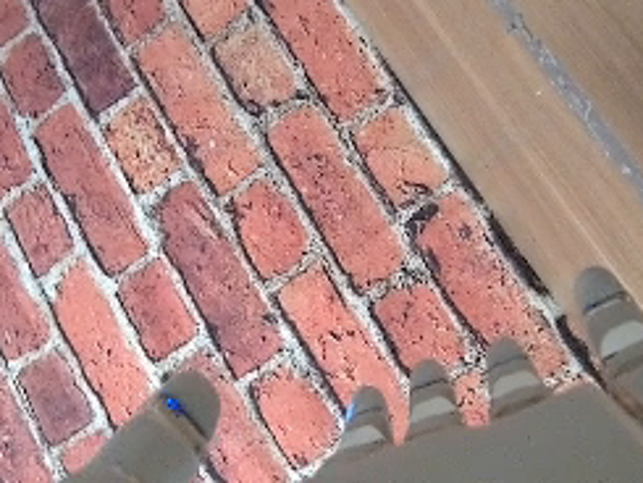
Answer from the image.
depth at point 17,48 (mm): 671
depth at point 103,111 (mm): 637
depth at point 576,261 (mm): 404
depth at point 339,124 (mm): 584
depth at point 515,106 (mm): 345
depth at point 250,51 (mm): 615
